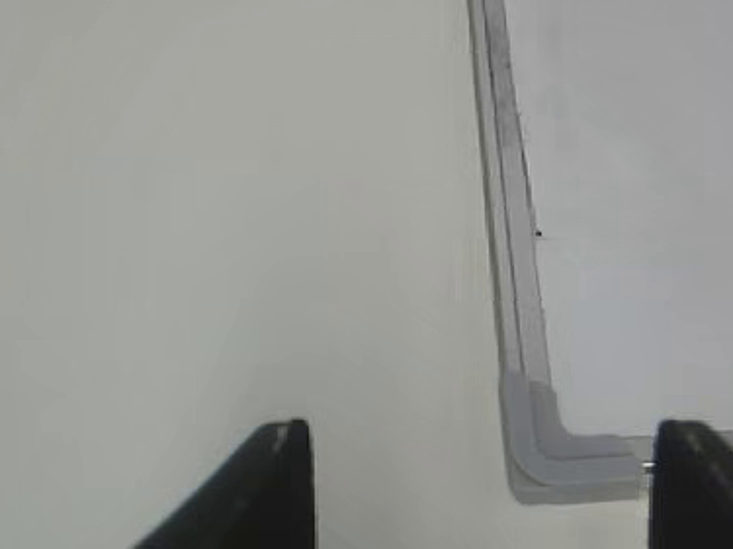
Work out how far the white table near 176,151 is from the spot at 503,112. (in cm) 15.8
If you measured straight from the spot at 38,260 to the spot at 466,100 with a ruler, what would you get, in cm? 21.0
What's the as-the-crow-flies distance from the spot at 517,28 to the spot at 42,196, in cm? 24.6
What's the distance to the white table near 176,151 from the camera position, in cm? 47.0
